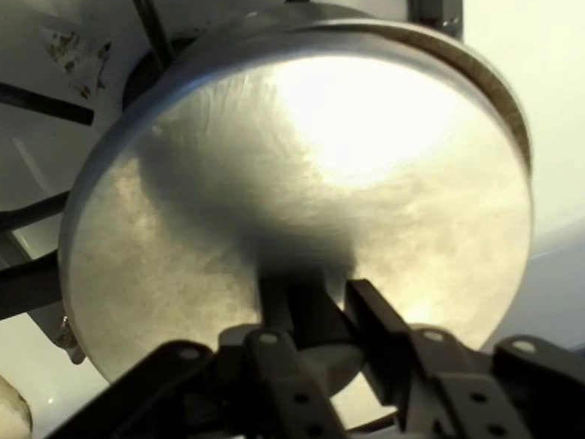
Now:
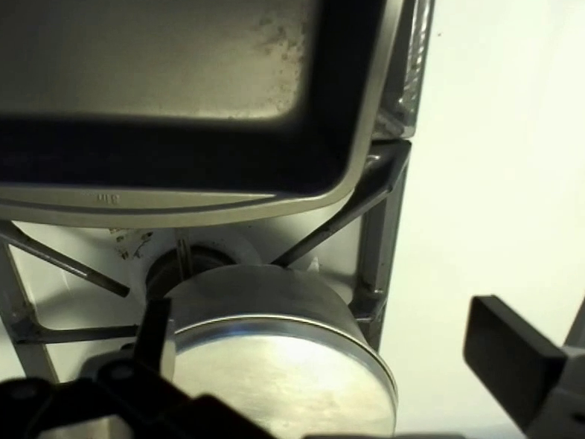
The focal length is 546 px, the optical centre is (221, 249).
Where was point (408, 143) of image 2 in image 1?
out of view
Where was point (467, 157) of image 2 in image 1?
out of view
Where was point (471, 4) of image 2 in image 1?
out of view
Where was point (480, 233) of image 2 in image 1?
out of view
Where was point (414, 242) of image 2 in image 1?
out of view
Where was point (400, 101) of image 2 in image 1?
out of view
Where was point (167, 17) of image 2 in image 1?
out of view
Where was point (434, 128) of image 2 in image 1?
out of view
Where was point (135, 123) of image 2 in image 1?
out of view
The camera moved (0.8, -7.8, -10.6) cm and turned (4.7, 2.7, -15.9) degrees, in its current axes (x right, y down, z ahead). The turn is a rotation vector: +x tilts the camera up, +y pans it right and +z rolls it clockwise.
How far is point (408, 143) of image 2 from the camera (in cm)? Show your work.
Match in image 1: out of view, so can't triangulate
Depth by eye: about 30.6 cm
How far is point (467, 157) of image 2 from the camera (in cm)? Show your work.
Match in image 1: out of view, so can't triangulate
Depth by eye: about 31.8 cm
